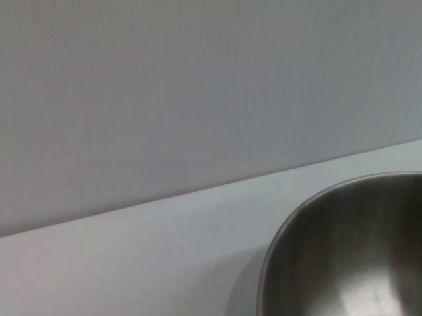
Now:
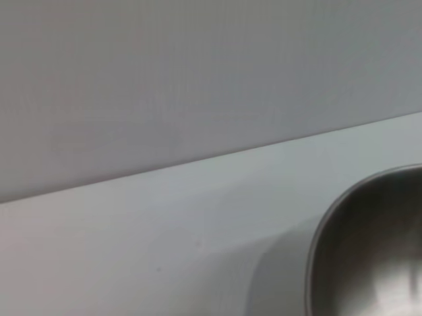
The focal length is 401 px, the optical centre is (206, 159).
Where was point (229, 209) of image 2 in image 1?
[246, 235]
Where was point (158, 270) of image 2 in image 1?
[176, 297]
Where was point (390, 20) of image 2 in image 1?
[398, 48]
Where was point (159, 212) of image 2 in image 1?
[176, 239]
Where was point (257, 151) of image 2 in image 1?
[272, 178]
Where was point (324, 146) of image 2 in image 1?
[338, 172]
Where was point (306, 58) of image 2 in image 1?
[317, 87]
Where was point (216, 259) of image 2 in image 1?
[234, 286]
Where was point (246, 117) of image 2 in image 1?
[260, 145]
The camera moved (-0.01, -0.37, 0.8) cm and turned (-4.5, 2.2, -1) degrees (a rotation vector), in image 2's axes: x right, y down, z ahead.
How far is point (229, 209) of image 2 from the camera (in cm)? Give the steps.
Match in image 1: (246, 235)
Lens distortion: small
Corrected for the turn = (246, 235) rotated by (4.5, -2.2, 1) degrees = (229, 203)
Shift in y = 203 − 209 = -6 px, too small to triangulate
Depth ≈ 37.0 cm
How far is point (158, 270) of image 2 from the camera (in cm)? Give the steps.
Match in image 1: (176, 297)
Lens distortion: small
Corrected for the turn = (176, 297) rotated by (4.5, -2.2, 1) degrees = (159, 262)
Shift in y = 262 − 270 = -8 px, too small to triangulate
Depth ≈ 32.6 cm
